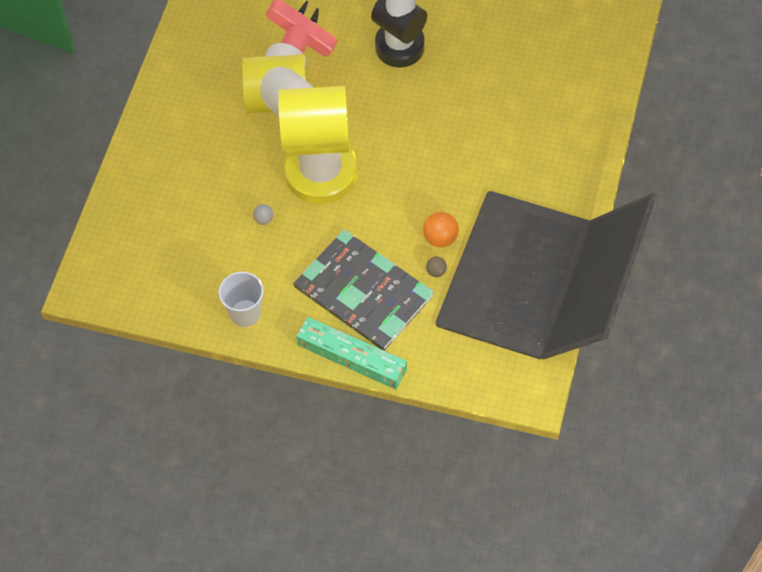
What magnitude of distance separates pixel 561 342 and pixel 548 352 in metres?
0.036

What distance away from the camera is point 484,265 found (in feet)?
10.670

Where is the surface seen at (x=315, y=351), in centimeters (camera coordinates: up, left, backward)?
(-12.1, 12.2, -317.4)

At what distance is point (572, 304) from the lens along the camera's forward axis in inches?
124.49

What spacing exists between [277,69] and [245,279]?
409 millimetres

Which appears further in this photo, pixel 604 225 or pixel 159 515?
pixel 159 515

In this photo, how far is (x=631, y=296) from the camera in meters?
4.069

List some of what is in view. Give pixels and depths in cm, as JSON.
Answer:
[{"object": "book", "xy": [364, 290], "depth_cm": 322.7}, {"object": "cup", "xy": [242, 298], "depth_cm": 323.1}]

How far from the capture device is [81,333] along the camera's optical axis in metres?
4.055

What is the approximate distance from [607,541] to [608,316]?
3.001ft

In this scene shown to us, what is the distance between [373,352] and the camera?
10.297 ft

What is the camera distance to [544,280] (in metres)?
3.234

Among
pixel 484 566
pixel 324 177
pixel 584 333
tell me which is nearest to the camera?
pixel 584 333

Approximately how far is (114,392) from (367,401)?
59.2 cm

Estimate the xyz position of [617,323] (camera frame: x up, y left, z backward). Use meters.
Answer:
(-0.089, -0.558, -4.034)

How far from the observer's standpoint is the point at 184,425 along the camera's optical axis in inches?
154.88

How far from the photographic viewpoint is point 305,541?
12.443ft

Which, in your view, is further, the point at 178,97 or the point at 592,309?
the point at 178,97
